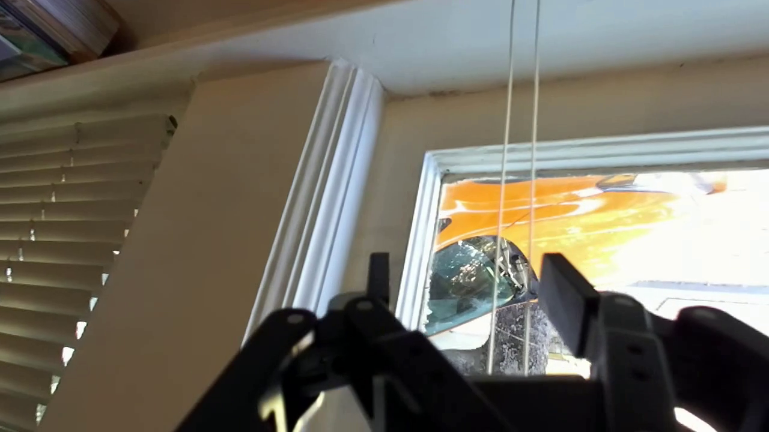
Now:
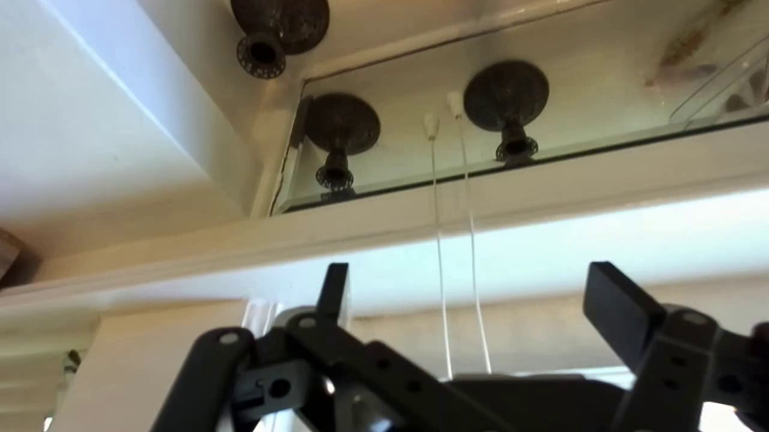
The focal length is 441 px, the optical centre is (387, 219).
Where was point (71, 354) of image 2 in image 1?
[170, 118]
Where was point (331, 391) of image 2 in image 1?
on the gripper
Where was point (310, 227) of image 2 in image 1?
out of view
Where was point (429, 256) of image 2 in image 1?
[519, 2]
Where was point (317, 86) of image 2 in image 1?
out of view
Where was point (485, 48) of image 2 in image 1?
out of view
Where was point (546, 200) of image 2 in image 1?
out of view
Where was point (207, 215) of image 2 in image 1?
out of view
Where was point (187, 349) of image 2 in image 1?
[273, 104]
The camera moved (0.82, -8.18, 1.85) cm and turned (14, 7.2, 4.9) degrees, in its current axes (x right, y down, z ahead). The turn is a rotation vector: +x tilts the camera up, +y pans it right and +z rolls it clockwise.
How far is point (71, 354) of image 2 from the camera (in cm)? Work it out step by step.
In image 1: (170, 118)
Lens distortion: small
Without the rotation = (170, 118) rotated by (-14, -7.2, -4.9) degrees = (98, 246)
Shift in y = 246 - 354 = -108 px
Pixels from centre = 246 - 219 = 27 px
Depth = (focal length * move down - pixels from centre * move ahead) / shift = (441 * (-8.18) - 27 * 1.85) / (-108) = (-3607.38 - 49.95) / (-108) = -3657.33 / (-108) = 33.9 cm
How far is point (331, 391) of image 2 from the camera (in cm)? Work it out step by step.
In image 1: it moves with the camera, so can't triangulate
Depth by eye ≈ 9.8 cm
